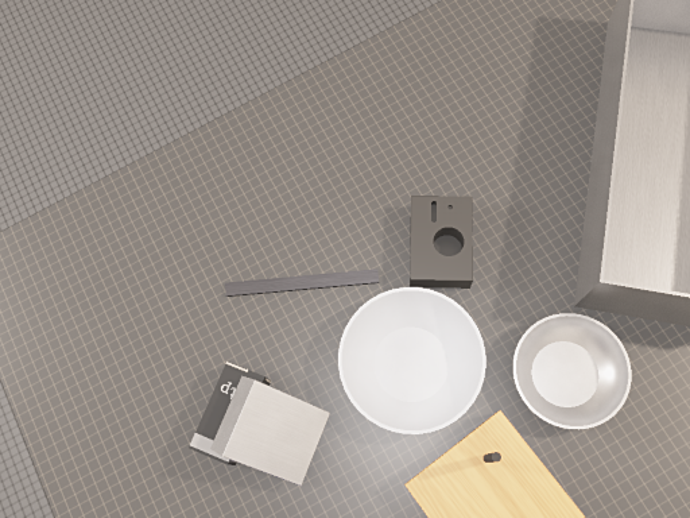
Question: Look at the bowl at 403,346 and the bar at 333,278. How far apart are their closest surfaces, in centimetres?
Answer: 3 cm

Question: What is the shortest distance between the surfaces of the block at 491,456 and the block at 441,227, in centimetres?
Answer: 12 cm

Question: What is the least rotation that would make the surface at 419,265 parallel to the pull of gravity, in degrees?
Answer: 90°

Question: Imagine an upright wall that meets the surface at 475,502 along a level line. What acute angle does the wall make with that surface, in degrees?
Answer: 90°

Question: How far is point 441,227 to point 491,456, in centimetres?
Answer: 22 cm

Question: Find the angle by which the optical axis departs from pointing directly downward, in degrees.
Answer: 17°

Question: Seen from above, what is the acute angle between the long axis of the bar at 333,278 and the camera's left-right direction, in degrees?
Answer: 4°

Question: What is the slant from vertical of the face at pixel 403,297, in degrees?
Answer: 30°

